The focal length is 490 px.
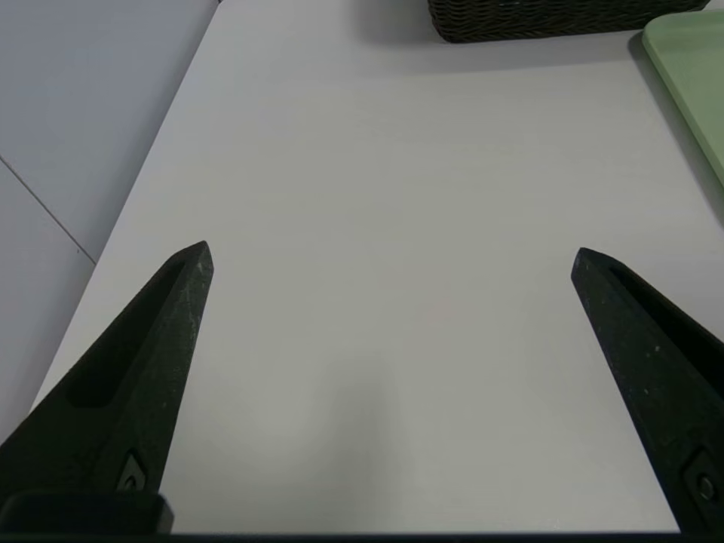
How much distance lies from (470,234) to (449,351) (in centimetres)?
8.7

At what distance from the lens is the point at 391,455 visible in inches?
9.49

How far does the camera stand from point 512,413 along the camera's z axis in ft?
0.808

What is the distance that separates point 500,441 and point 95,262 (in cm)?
30.8

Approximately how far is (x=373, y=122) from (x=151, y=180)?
0.619ft

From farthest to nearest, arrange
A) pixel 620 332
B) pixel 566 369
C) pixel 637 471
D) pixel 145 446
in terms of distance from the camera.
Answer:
pixel 566 369 → pixel 637 471 → pixel 620 332 → pixel 145 446

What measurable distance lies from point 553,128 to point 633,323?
0.316m

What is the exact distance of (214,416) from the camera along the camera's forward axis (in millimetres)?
264

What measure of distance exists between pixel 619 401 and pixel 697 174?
0.184m

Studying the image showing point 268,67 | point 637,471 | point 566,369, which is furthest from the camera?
point 268,67

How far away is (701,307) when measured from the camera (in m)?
0.270

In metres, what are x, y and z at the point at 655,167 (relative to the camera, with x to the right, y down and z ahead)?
(0.202, -0.071, 0.336)

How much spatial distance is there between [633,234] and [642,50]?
0.220 metres

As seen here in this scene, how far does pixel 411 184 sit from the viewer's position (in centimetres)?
35.4

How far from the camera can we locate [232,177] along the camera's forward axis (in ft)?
1.256

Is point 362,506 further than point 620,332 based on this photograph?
Yes

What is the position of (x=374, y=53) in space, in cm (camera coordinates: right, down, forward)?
(1.2, -21.1, 47.0)

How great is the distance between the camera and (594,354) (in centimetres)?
26.1

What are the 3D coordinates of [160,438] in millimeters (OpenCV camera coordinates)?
(-36, 30, 86)

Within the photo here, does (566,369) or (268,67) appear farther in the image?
(268,67)

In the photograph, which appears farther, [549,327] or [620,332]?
[549,327]

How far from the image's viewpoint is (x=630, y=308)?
0.098m

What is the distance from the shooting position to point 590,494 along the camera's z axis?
0.220 metres
